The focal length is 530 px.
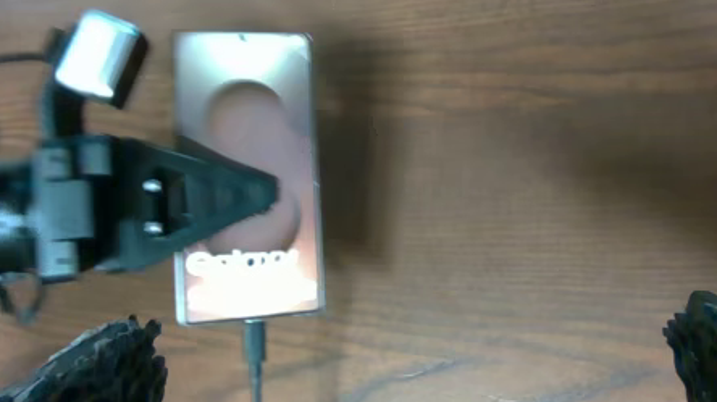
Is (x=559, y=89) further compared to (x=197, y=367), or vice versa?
(x=197, y=367)

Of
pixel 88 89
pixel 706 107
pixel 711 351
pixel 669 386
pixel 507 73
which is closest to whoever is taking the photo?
pixel 711 351

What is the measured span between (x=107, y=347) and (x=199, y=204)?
20.2 centimetres

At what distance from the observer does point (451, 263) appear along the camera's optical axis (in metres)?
0.363

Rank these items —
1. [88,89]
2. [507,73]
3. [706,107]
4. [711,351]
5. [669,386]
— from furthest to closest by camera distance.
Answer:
[507,73] > [706,107] > [669,386] > [88,89] > [711,351]

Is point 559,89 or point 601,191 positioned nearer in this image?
point 601,191

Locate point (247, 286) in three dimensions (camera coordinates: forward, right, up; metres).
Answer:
(0.299, -0.060, -0.047)

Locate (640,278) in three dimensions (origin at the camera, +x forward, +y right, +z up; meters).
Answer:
(0.317, 0.176, -0.048)

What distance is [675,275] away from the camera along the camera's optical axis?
0.310 metres

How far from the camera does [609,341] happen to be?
313mm

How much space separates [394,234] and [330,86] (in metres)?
0.148

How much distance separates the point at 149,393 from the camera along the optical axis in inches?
3.78

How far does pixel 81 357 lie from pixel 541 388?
0.974ft

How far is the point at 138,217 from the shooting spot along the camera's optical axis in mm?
267

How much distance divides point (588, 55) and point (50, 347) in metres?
0.495

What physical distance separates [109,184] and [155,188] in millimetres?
21

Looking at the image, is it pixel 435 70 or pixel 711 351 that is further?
pixel 435 70

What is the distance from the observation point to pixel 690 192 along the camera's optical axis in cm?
32.0

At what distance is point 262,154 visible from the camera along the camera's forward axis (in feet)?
1.016

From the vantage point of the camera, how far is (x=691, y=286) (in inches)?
12.00

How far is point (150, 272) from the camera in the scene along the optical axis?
0.452 m

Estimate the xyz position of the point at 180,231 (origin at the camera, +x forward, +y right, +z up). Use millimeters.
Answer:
(276, -90, -15)

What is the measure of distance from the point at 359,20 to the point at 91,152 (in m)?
0.282
